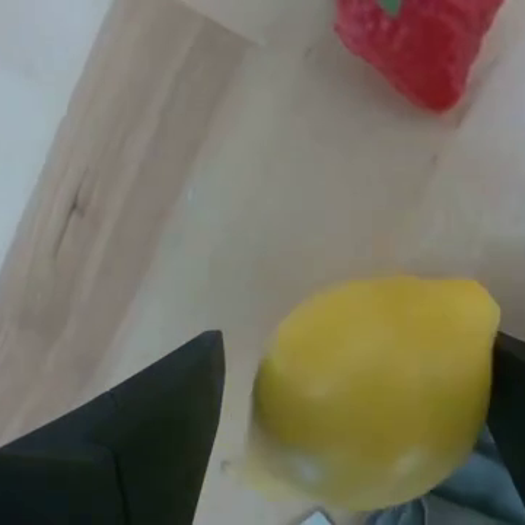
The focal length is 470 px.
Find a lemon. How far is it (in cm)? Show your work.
Location: (374, 387)
Opposite edges: (256, 377), (488, 405)
Span in pixels = sqrt((488 - 256)**2 + (405 - 377)**2) = 234 px
True span ~ 4.5 cm
Depth = focal length * true span / span in pixels = 470 * 4.5 / 234 = 9.0 cm
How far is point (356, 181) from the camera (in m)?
0.11
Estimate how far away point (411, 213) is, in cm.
11.1
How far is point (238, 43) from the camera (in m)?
0.11
